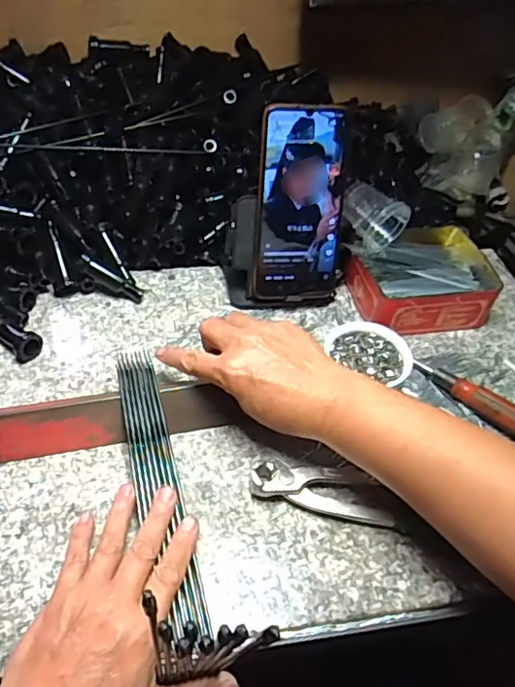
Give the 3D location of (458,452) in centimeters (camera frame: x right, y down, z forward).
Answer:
(11.7, 6.4, 34.5)

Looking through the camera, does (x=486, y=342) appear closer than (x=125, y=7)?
Yes

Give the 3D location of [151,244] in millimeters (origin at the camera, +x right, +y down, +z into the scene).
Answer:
(-107, -100, 567)

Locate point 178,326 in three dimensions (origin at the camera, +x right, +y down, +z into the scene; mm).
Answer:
(-75, -15, 529)

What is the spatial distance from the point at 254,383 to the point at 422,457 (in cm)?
11.9

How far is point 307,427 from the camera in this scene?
1.290 ft

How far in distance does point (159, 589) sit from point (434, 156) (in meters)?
0.636

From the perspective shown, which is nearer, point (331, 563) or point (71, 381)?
point (331, 563)

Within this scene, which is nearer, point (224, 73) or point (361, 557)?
point (361, 557)

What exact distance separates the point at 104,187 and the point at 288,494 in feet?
1.160

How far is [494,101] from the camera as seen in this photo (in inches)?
29.97

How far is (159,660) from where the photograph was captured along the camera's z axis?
1.090 ft

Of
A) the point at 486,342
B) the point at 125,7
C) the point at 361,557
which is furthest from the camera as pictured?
the point at 125,7

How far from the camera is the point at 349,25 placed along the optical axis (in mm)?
862

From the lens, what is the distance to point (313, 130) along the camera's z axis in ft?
1.602

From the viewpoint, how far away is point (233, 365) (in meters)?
0.402

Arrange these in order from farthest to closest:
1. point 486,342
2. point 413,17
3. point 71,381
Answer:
point 413,17 → point 486,342 → point 71,381

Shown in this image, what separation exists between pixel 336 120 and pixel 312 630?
392mm

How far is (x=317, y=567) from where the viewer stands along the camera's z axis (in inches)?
15.33

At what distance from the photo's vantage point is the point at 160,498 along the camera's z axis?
37.9 centimetres

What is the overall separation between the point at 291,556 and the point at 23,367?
0.886ft

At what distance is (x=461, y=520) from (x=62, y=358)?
1.104ft

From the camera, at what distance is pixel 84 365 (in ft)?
1.591
